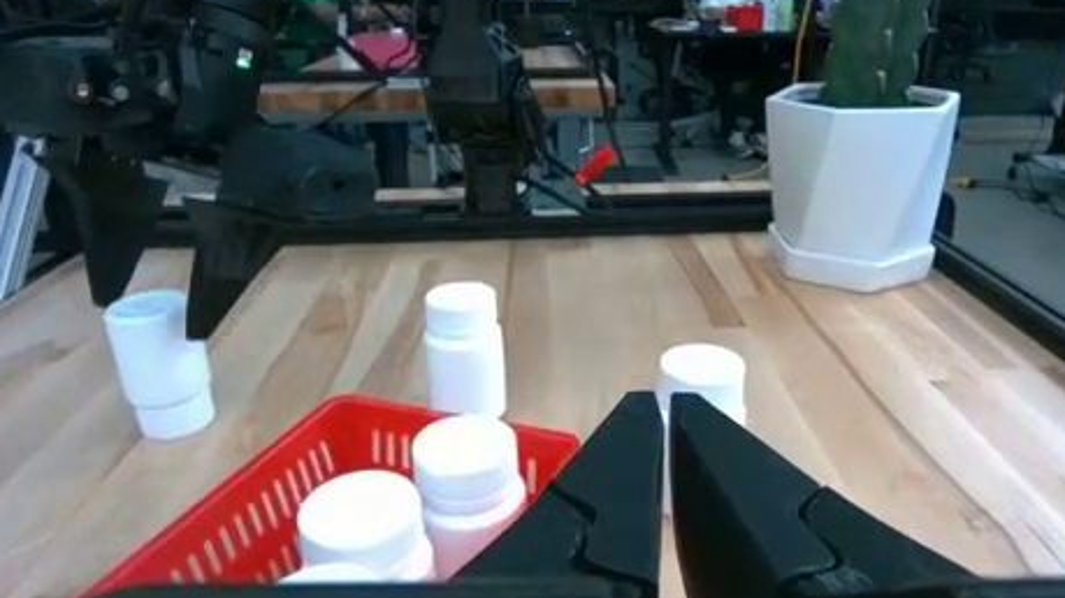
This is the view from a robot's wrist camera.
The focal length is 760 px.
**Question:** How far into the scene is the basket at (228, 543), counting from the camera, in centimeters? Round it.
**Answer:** 26 cm.

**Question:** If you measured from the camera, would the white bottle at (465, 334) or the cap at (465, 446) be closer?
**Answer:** The cap, by the look of it.

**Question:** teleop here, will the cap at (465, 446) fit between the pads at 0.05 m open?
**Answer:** Yes

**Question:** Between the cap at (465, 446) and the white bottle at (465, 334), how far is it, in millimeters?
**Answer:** The distance is about 130 mm.

